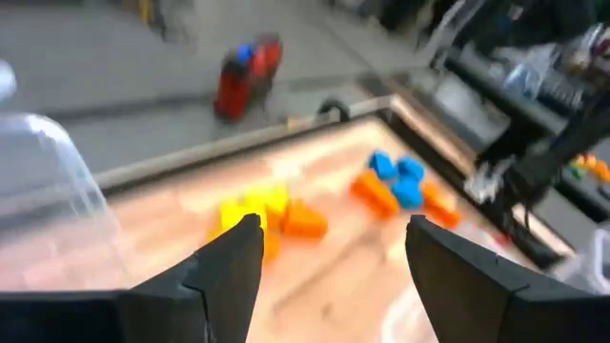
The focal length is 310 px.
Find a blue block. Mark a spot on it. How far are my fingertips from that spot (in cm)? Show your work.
Where the fingertips would meet: pixel (336, 228), depth ≈ 11.0 cm
Blue block: pixel (379, 162), depth ≈ 63.5 cm
Forward = object depth - fingertip depth = 63.5 - 11.0 = 52.5 cm
Right of the fingertips ≈ 13.8 cm
Down from the fingertips ≈ -4.4 cm
Distance = √(forward² + right² + down²) = √(52.5² + 13.8² + (-4.4)²) = 54.5 cm
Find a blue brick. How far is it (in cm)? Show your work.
Position in the image: (412, 171)
Opposite edges: (396, 164), (424, 173)
Size in the image = √((424 - 396)² + (173 - 164)²) = 29 px
Actual size ≈ 6.2 cm
Distance = focal length · actual size / size in the image = 310 · 6.2 / 29 = 66.3 cm
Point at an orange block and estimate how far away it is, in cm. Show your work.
Position in the image: (369, 189)
Opposite edges: (357, 176), (395, 214)
Size in the image = √((395 - 357)² + (214 - 176)²) = 54 px
Actual size ≈ 9.7 cm
Distance = focal length · actual size / size in the image = 310 · 9.7 / 54 = 55.7 cm
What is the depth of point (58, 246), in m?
0.34
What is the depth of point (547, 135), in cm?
92.7
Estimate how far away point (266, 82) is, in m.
1.97
